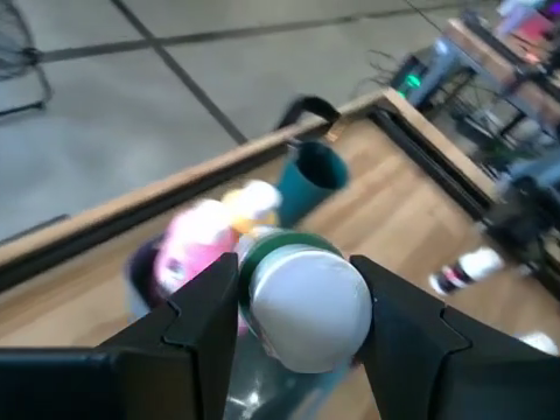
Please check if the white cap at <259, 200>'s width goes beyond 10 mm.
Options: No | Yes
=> Yes
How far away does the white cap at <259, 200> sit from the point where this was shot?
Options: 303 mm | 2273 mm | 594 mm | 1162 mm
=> 303 mm
